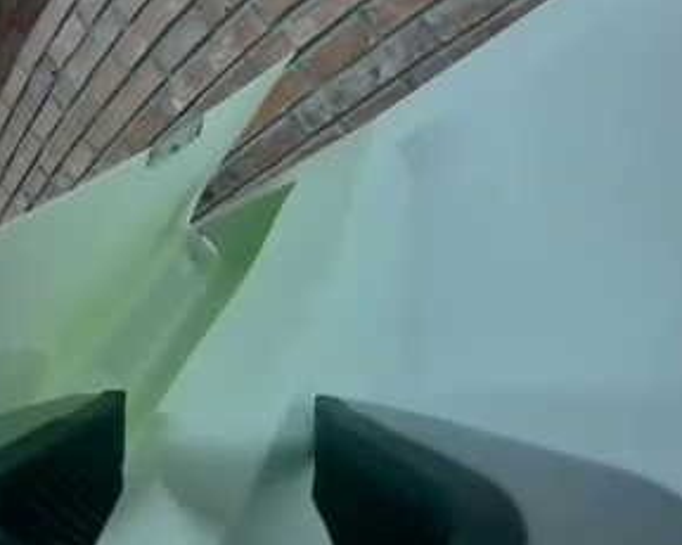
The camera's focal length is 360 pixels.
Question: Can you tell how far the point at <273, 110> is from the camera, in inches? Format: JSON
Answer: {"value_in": 21.8}

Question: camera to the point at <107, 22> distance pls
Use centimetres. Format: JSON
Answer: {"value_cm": 43.6}

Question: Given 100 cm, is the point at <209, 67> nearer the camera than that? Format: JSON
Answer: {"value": true}

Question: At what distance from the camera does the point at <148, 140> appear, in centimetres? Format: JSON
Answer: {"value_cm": 58.2}

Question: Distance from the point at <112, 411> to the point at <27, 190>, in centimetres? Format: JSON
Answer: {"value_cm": 94.6}

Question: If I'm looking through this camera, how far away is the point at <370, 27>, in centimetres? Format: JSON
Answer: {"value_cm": 47.6}

